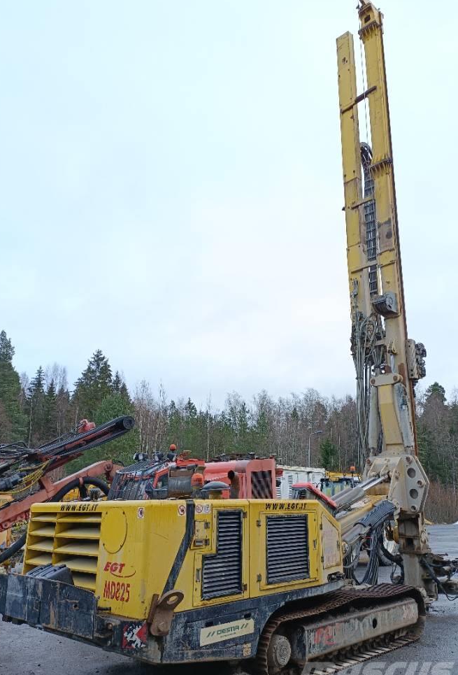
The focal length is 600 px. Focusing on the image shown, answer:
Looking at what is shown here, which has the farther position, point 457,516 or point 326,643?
point 457,516

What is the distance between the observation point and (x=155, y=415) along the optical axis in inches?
2008

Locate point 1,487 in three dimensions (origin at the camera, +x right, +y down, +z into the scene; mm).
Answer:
(-3339, 2200, 8857)

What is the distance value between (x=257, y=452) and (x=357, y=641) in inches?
1659

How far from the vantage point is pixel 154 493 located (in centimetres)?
645

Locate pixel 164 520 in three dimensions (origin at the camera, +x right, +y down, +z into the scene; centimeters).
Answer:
(-49, 139, 458)

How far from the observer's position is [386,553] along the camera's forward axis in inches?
333

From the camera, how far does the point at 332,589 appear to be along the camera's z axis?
19.8 ft

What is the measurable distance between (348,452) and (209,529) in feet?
186

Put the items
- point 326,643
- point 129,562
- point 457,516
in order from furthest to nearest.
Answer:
point 457,516 > point 326,643 > point 129,562

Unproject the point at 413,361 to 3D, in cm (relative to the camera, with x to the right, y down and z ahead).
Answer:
(274, 37, 893)

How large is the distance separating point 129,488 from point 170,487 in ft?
8.38

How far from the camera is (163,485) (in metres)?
7.25

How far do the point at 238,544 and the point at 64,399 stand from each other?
59.2 m

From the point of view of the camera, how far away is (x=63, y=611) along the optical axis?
4.56 metres

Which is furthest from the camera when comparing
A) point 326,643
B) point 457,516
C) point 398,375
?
point 457,516

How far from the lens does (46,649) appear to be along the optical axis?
23.0 feet

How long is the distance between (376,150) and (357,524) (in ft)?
19.0

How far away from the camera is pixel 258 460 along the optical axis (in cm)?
694

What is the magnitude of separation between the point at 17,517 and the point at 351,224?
7.01 metres

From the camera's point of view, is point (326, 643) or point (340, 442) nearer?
point (326, 643)

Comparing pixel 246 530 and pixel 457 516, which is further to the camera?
pixel 457 516

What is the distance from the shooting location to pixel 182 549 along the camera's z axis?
4.61 metres
